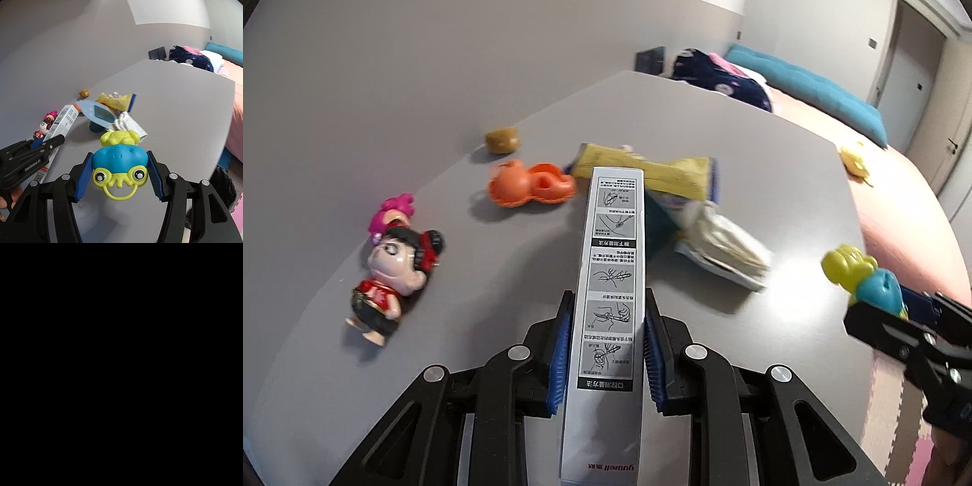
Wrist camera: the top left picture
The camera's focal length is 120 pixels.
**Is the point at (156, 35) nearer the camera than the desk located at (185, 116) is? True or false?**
False.

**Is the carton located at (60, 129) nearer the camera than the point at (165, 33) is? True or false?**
True.

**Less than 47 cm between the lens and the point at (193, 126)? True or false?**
True.

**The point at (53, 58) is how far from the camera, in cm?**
31.9 cm.

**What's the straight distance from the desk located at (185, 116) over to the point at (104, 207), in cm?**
24.7 cm.

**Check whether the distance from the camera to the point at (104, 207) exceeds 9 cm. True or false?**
True.

